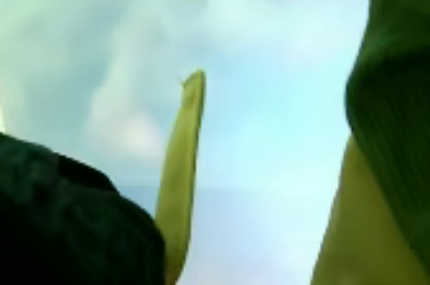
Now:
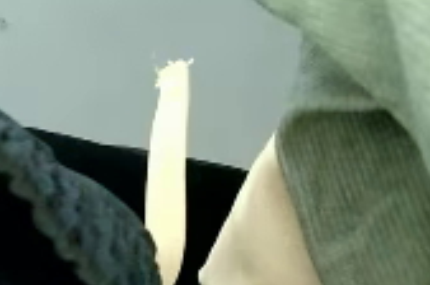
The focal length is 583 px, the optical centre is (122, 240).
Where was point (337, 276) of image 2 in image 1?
out of view
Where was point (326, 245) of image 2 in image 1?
[421, 211]
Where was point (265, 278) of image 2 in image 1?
[364, 271]
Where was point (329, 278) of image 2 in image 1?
out of view
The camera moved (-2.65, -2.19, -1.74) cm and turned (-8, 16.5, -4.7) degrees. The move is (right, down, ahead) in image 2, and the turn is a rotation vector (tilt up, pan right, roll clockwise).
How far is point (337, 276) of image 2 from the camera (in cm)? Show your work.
Match in image 1: out of view, so can't triangulate
Estimated depth: about 15.0 cm
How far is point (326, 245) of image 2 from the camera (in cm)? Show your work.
Match in image 1: (421, 211)
Lens distortion: small
With the camera's turn undone = (421, 211) rotated by (8, -16.5, 4.7) degrees = (238, 151)
Shift in y = 151 - 245 = -94 px
Pixels from centre = 151 - 240 = -89 px
Depth = (focal length * move down - pixels from centre * move ahead) / shift = (583 * (-2.19) - (-89) * (-1.74)) / (-94) = (-1276.77 - 154.86) / (-94) = -1431.63 / (-94) = 15.2 cm
